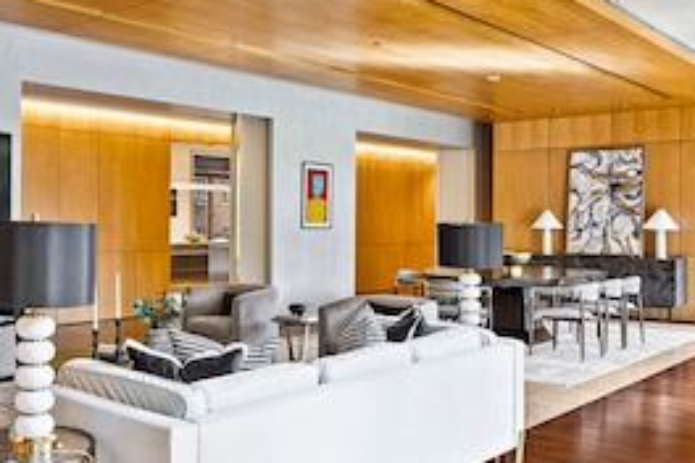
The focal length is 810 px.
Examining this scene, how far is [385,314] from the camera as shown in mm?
6631

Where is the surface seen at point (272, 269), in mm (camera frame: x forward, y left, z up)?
(9688, 931, -457)

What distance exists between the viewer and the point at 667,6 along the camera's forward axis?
25.2 ft

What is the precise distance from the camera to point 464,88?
1026 cm

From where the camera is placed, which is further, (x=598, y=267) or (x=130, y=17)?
(x=598, y=267)

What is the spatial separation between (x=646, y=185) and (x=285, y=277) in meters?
5.49

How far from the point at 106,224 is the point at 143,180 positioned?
83 centimetres

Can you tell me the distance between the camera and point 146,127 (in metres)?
10.4

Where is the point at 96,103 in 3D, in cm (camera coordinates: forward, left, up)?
(838, 269, 136)

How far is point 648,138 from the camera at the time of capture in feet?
39.6

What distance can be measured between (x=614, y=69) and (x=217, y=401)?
7466 millimetres

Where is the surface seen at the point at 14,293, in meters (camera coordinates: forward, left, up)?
(2.58, 1.11, -0.21)

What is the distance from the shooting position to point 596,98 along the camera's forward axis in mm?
11019

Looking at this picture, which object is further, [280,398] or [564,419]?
[564,419]

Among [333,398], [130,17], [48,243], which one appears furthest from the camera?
[130,17]

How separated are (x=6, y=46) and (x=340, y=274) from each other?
213 inches

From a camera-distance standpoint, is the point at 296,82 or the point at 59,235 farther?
the point at 296,82

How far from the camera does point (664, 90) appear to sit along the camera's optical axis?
34.4 feet

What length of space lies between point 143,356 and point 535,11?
15.7ft

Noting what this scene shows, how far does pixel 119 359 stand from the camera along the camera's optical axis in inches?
151

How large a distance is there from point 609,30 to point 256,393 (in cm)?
562

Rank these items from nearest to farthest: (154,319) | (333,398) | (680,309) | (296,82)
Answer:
(333,398) < (154,319) < (296,82) < (680,309)

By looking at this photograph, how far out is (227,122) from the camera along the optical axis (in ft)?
32.9
